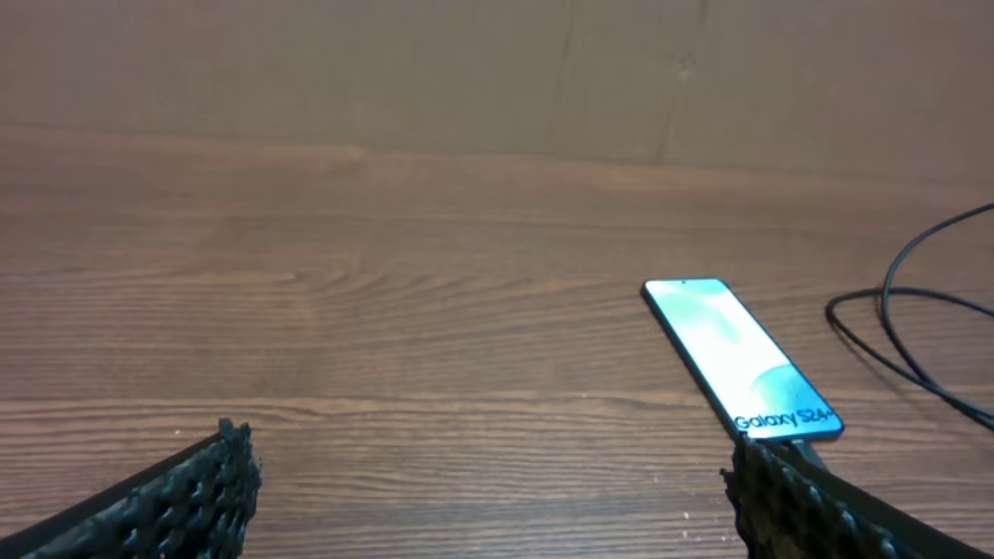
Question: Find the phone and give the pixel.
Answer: (738, 357)

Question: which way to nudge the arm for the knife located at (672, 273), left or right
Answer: Not in the image

